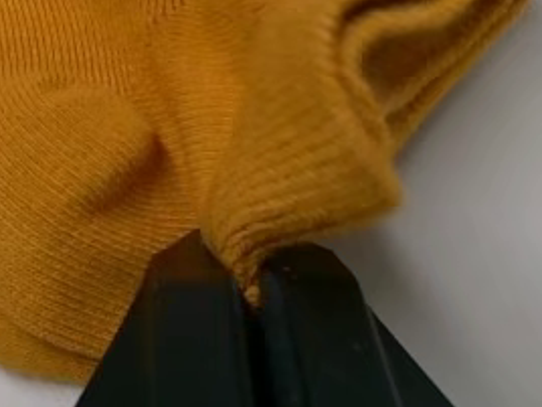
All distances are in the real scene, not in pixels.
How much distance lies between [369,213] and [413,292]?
0.099ft

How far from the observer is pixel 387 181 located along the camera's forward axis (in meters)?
0.077

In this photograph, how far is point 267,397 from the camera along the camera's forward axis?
2.73 inches

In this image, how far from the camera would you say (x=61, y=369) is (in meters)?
0.093

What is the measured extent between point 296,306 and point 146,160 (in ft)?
0.115

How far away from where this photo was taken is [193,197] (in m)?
0.098

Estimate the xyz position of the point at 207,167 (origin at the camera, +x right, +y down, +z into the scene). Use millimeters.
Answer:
(-8, -5, 98)

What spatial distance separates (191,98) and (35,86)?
0.021 meters

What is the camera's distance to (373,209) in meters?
0.079

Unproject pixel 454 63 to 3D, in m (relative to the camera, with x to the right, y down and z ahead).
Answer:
(0.022, -0.017, 0.100)

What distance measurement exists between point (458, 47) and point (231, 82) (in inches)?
1.15

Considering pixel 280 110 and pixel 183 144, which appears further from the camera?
pixel 183 144

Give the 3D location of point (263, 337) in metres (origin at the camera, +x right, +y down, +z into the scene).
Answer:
(-0.001, 0.012, 0.072)

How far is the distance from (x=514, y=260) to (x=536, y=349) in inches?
0.45

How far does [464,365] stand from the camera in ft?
0.333

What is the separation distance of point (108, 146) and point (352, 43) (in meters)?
0.035

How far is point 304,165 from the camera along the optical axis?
0.077 metres

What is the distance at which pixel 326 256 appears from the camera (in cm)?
7.9

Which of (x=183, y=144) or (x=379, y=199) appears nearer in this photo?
(x=379, y=199)

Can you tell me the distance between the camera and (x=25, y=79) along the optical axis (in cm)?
10.4
